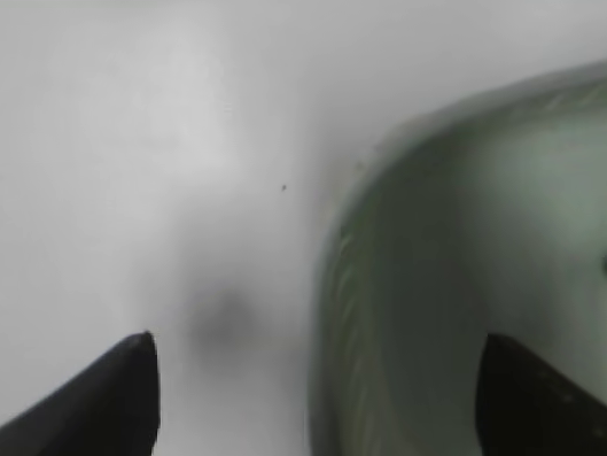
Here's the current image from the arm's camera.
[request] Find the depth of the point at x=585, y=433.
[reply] About 0.081 meters.
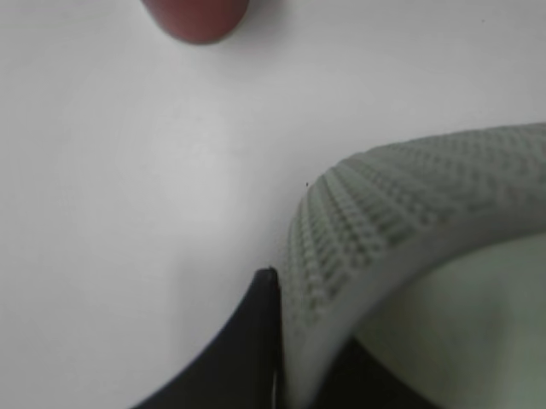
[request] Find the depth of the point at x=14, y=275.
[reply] About 0.241 meters.
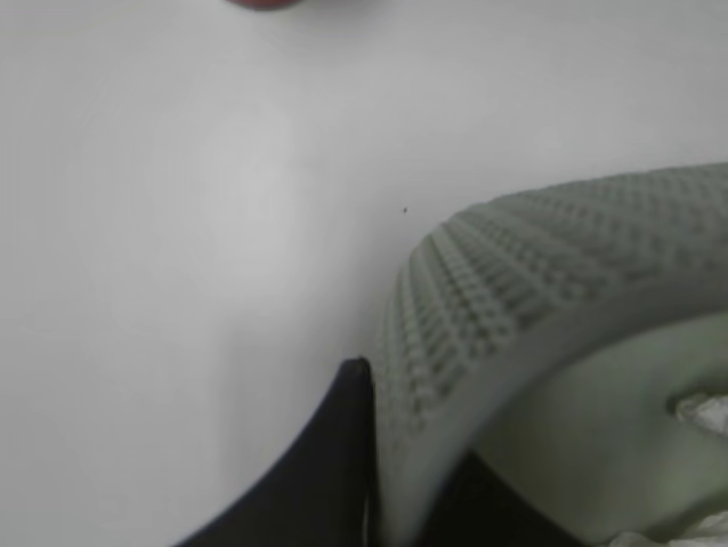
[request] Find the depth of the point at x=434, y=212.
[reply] About 0.245 meters.
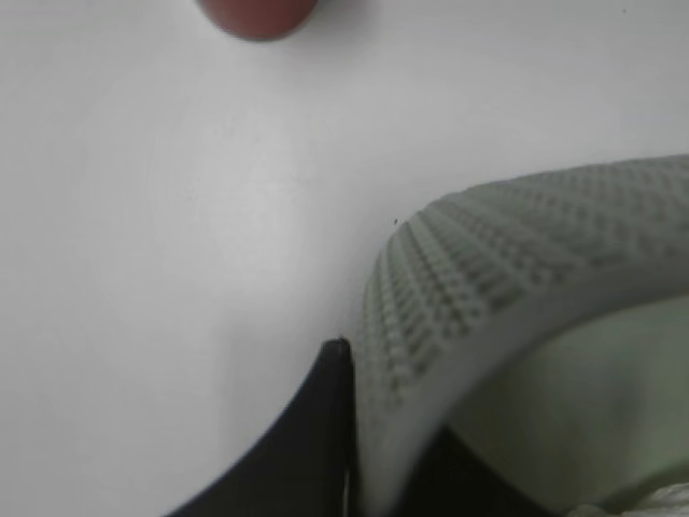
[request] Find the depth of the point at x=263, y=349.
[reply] About 0.247 meters.
